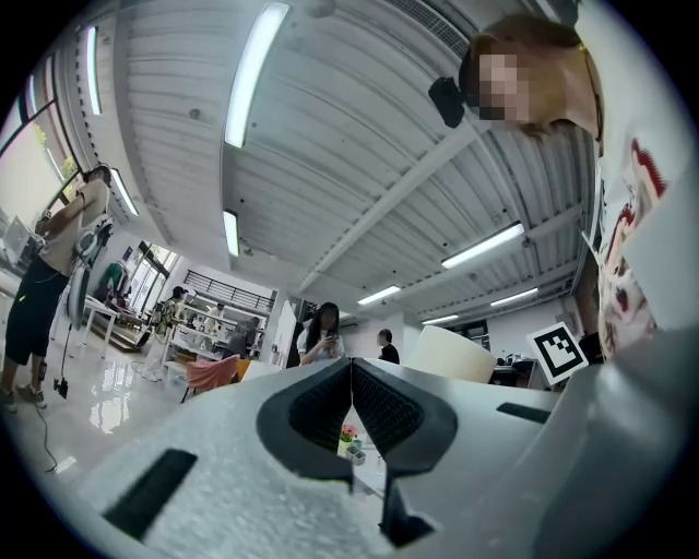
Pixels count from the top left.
Looking through the camera, point (291, 244) is about two hundred ninety-five centimetres away.
The camera sees point (283, 349) at a depth of five hundred eighty-five centimetres.
Straight-line distance, point (297, 275) to point (328, 139): three hundred twenty-one centimetres.
Comparing how far point (246, 292) and point (416, 297) are from the camera, the farther is point (246, 292).
The distance from the camera to point (289, 212) is two hundred twenty-eight centimetres.
